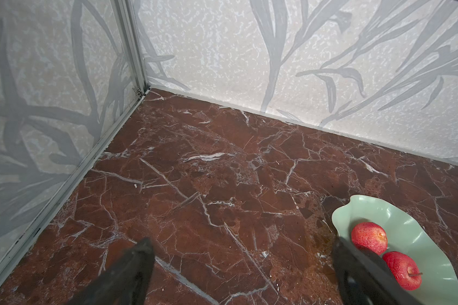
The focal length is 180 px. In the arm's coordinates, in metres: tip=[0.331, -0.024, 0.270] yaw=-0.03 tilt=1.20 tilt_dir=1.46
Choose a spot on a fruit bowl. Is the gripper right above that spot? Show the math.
Fruit bowl: at (439, 291)
Spot straight below the gripper: (206, 295)
Gap right in the image ~ 0.396 m
Gap up in the image ~ 0.002 m
Image right, in the arm's axes = (cos(yaw), sin(yaw)) = (cos(-0.03), sin(-0.03)) = (1.000, -0.030)
Image up, in the arm's axes = (-sin(yaw), cos(yaw)) = (0.030, 1.000)
Move = gap right * image right + gap up * image up = 0.396 * (1.000, -0.030) + 0.002 * (0.030, 1.000) = (0.396, -0.010) m
Target = tip + move = (0.331, -0.024) + (0.396, -0.010) = (0.727, -0.034) m
Distance to move = sqrt(0.396**2 + (-0.010)**2) = 0.396 m
Lined up (within 0.02 m)? 0.396 >= 0.02, so no
